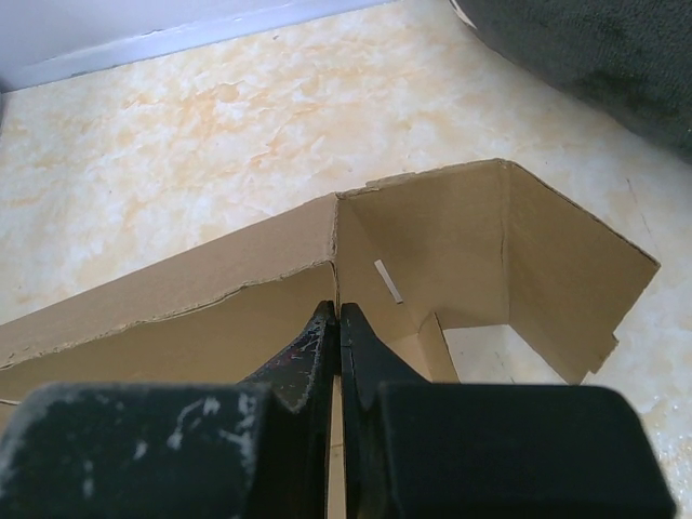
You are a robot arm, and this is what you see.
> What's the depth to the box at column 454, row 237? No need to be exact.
224 mm
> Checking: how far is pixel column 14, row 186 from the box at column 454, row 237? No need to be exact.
564 mm
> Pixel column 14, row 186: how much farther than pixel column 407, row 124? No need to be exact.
142 mm
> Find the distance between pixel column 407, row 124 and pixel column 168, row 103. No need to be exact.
289 mm
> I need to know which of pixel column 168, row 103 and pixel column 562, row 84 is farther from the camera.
Pixel column 168, row 103
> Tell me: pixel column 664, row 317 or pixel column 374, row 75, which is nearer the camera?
Pixel column 664, row 317
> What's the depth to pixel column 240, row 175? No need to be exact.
419 mm
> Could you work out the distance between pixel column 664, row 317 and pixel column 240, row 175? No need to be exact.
365 mm
